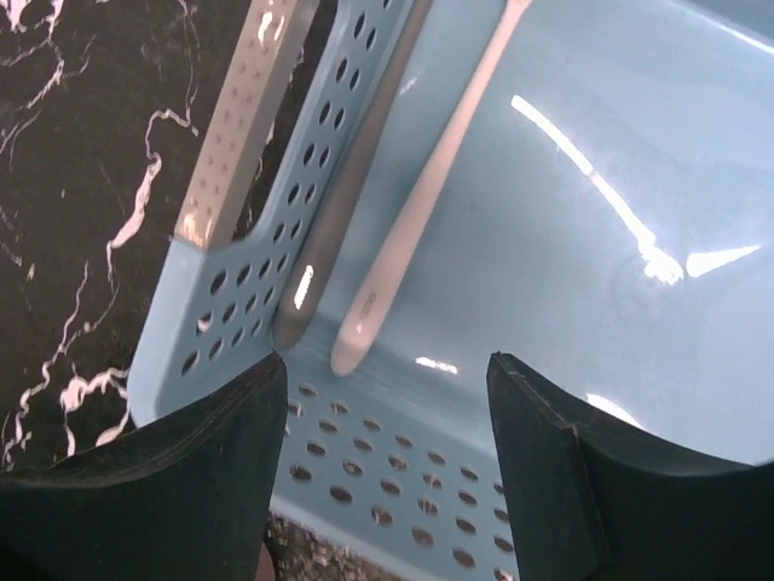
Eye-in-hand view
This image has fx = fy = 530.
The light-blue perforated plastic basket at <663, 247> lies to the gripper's right.
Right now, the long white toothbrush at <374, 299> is 75 millimetres from the gripper tips.
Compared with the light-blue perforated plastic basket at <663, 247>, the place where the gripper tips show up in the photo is lower.
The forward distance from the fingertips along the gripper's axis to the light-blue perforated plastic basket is 60 millimetres.
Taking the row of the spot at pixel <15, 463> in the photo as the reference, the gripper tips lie above it.
